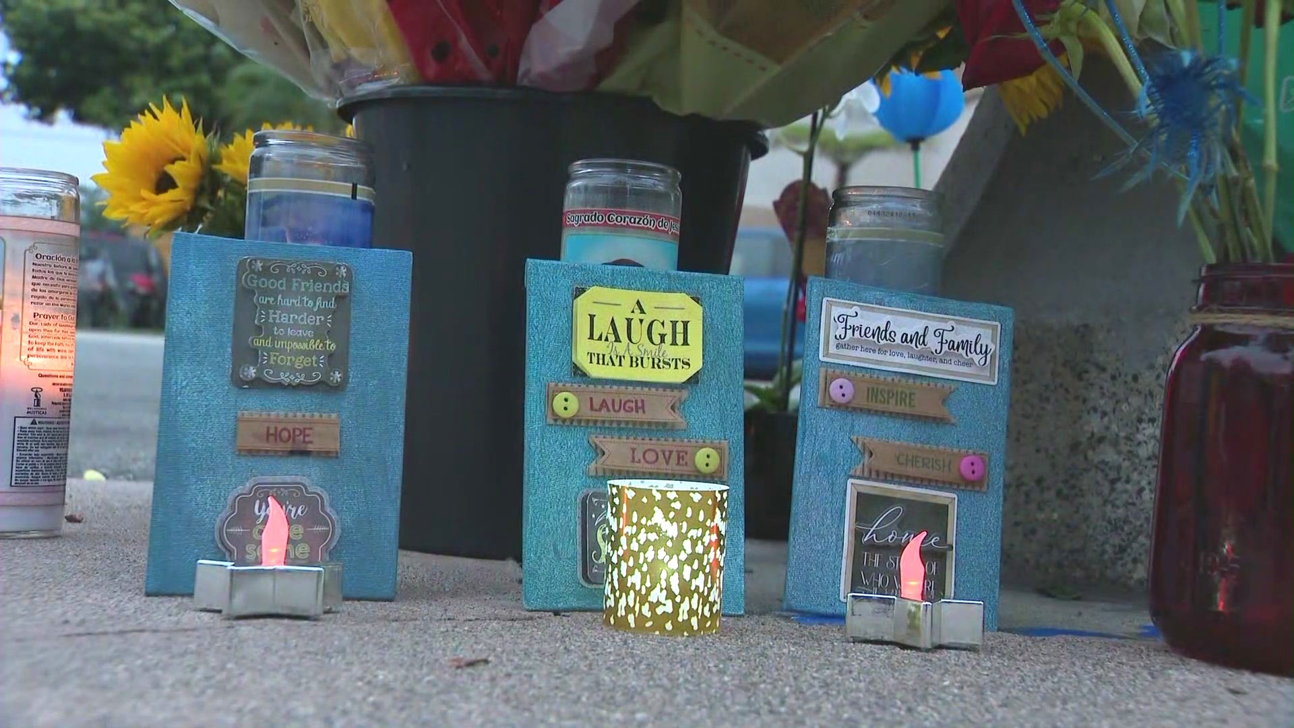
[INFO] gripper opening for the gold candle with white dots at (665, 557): 5 centimeters
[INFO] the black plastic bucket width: 28 centimeters
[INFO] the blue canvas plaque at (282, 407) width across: 12 centimeters
